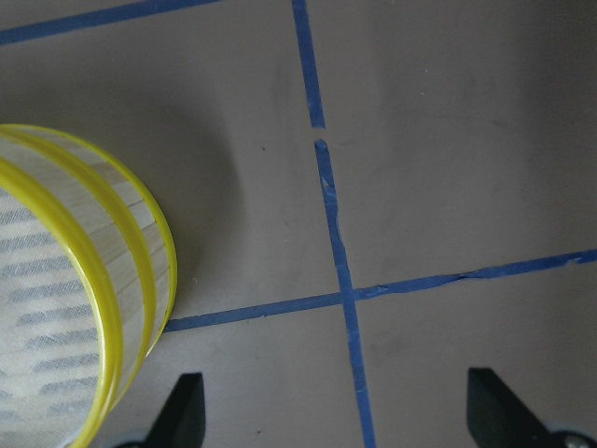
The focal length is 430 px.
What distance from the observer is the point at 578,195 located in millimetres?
320

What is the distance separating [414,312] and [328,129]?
15.8cm

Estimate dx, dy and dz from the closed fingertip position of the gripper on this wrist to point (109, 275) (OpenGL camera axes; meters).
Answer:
(-0.113, 0.031, -0.069)

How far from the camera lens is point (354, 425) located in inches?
14.44

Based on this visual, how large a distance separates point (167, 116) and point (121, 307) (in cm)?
14.7

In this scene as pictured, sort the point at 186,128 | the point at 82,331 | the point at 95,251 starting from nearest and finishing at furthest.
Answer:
the point at 95,251
the point at 82,331
the point at 186,128

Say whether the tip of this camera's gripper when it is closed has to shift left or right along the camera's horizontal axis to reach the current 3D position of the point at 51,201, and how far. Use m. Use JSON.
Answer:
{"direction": "left", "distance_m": 0.135}

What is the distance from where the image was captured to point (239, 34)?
303 millimetres

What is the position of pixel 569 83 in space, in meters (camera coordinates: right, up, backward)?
(0.191, 0.101, -0.305)

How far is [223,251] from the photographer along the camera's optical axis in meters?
0.34

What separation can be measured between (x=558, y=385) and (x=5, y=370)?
407 mm

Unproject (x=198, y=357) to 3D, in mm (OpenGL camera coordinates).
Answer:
(-83, -109, -355)

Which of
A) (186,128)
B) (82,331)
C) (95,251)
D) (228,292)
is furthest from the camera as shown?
(228,292)

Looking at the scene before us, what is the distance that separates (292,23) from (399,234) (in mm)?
170

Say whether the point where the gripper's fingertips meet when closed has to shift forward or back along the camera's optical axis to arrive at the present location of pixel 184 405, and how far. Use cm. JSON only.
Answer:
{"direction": "back", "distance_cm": 3.7}

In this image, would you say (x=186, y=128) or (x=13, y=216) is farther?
(x=186, y=128)

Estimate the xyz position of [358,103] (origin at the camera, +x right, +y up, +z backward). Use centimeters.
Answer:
(4.2, 8.8, -31.0)

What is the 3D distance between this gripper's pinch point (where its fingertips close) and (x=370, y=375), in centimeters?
21.2

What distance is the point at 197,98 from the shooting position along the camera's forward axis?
31.3 centimetres

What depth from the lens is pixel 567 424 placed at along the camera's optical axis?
365 millimetres

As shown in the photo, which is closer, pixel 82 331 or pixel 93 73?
pixel 82 331

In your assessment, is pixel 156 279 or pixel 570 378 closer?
pixel 156 279

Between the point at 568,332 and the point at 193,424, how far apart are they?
32.9 cm

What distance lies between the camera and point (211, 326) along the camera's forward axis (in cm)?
34.9

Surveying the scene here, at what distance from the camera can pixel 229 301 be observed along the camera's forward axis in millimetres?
345

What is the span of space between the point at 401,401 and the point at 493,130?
22.8cm

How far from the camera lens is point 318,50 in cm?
30.4
